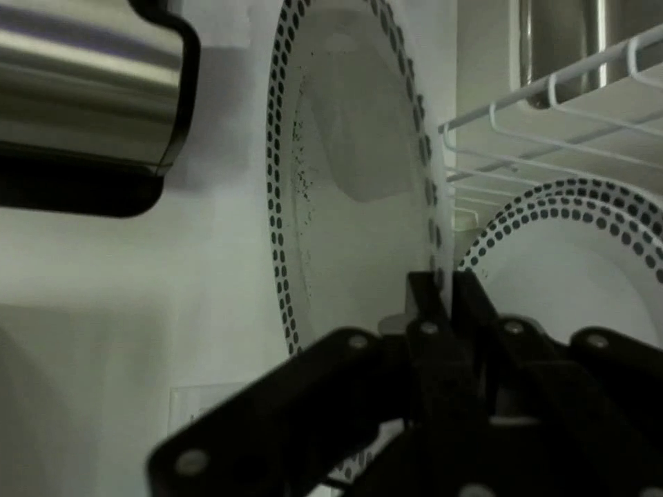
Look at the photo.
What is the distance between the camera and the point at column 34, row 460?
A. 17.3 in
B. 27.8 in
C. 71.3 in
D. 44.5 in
A
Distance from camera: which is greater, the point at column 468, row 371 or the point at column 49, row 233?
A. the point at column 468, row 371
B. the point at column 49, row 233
B
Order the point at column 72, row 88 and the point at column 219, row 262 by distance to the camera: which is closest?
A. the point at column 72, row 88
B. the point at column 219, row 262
A
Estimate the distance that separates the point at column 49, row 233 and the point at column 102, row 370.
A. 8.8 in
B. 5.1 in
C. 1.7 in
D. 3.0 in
B
